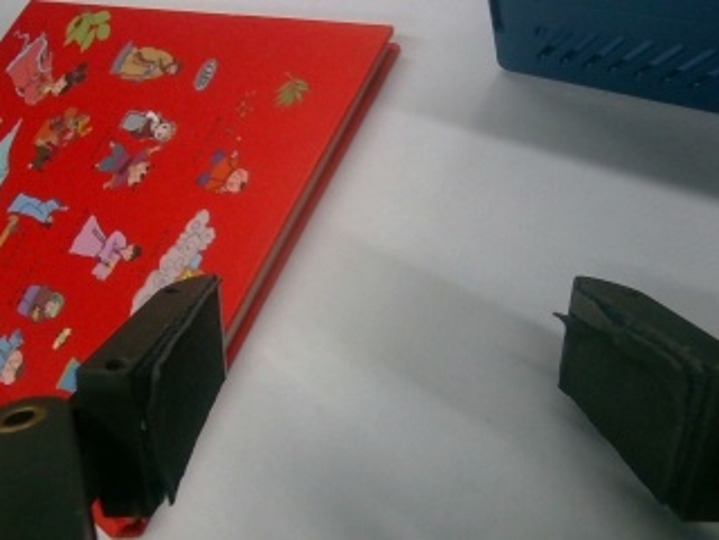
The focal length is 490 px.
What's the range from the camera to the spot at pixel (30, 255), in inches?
The spot at pixel (30, 255) sits about 7.3in away.
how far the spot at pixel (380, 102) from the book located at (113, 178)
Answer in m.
0.106m
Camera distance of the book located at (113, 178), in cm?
I'd say 18.5cm.
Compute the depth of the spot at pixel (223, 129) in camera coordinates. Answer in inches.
6.9in or so.
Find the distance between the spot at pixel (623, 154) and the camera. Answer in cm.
About 12.9cm from the camera.
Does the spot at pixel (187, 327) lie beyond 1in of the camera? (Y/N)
Y
